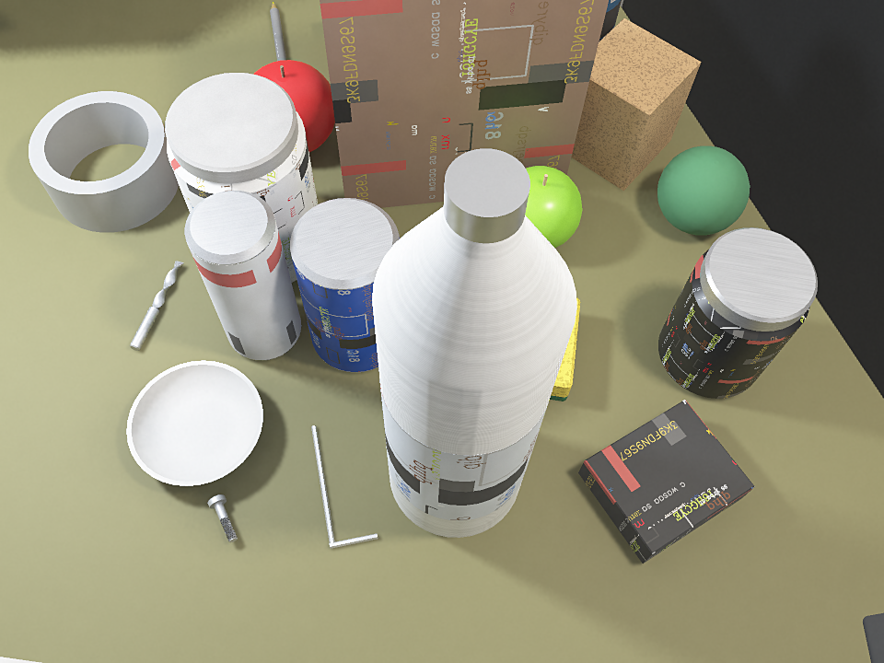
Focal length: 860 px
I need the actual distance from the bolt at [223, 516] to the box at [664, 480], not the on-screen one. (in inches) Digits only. 11.1
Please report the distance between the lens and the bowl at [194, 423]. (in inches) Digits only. 22.9
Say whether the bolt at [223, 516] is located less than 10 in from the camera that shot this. no
